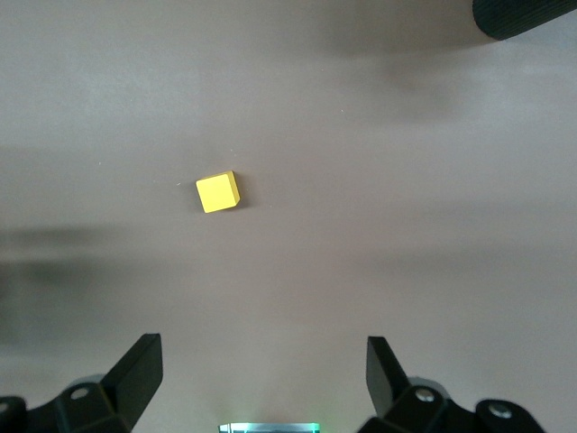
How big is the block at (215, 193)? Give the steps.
Physical size ≈ 5.9 cm
Edge pixels: (199, 198), (237, 187)
Size in the image = √((237 − 199)² + (198 − 187)²) = 40 px
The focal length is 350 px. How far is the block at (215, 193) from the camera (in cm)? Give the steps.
Depth = focal length × physical size / size in the image = 350 × 5.9 / 40 = 51.6 cm
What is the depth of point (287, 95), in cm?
52.7
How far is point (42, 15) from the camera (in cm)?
50.7
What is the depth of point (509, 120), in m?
0.528
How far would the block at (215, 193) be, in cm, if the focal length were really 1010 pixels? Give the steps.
Depth = focal length × physical size / size in the image = 1010 × 5.9 / 40 = 149.0 cm
